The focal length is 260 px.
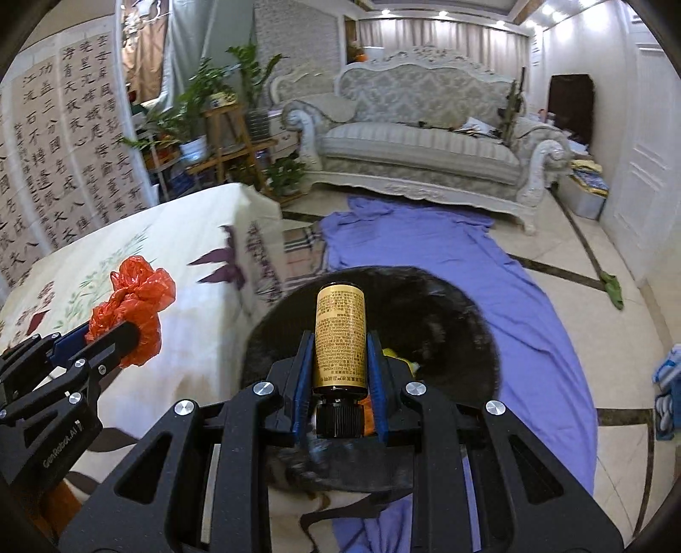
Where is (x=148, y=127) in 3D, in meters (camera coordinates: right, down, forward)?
(-1.069, -0.817, 0.982)

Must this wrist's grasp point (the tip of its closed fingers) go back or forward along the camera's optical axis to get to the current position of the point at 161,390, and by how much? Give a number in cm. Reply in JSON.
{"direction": "forward", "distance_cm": 2.3}

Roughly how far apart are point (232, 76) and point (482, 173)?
5.046 ft

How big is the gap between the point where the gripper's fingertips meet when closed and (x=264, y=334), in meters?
0.18

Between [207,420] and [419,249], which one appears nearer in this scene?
[207,420]

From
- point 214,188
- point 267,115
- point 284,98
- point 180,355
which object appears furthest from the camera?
point 284,98

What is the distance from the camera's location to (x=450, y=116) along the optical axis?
160.0 centimetres

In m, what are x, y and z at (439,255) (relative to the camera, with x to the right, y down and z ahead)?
(0.482, -0.093, 1.221)

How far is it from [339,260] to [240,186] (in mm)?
822

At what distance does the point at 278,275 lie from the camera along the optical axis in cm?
51.5

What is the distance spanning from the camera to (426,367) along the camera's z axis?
0.34 metres

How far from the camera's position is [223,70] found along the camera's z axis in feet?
3.14

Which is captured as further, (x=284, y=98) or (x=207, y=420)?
(x=284, y=98)

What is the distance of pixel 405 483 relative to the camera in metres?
0.15

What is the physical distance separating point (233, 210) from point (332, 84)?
13.457 ft

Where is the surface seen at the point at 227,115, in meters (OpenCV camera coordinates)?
(-0.673, -0.942, 1.237)

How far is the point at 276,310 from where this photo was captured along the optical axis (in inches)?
12.05

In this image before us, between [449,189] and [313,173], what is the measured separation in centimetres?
91.2

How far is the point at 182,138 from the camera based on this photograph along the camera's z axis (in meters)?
1.13

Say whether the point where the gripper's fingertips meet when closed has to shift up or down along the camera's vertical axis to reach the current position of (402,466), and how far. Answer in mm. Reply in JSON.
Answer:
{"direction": "down", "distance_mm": 124}

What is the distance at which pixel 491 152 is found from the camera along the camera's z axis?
3.897 ft

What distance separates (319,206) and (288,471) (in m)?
1.63

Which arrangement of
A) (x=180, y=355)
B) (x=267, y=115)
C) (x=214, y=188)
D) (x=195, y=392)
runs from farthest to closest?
1. (x=267, y=115)
2. (x=214, y=188)
3. (x=180, y=355)
4. (x=195, y=392)

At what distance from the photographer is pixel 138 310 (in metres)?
0.12

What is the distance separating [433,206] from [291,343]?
150.5 cm

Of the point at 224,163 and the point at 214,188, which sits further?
the point at 224,163

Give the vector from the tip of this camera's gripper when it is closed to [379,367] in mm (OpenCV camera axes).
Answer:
(13, -2, -37)
